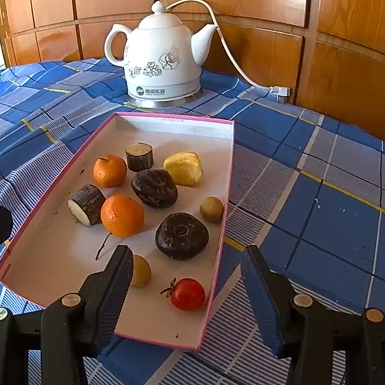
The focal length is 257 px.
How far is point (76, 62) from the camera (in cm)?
75.9
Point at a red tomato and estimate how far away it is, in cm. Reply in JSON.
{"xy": [187, 293], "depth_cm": 17.8}
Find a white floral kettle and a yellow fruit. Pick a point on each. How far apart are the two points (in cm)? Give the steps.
White floral kettle: pixel (162, 57), depth ≈ 40.7 cm
Yellow fruit: pixel (183, 168), depth ≈ 29.3 cm
Offset in the image plane ≈ 20.4 cm
Depth offset = 40.7 − 29.3 = 11.4 cm
Distance = √(offset in the image plane² + depth offset²) = √(20.4² + 11.4²) = 23.4 cm
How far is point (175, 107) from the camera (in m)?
0.465
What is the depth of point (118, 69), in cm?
68.5
